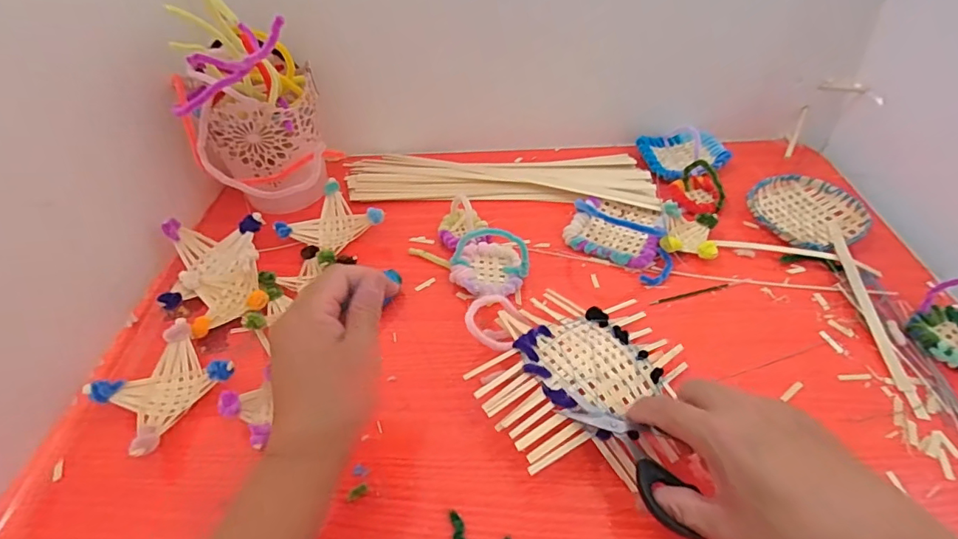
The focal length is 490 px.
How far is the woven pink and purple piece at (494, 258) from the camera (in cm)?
46.6
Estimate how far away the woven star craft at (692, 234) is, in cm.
49.8
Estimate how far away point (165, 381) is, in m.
0.37
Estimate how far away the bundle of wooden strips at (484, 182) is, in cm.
58.3
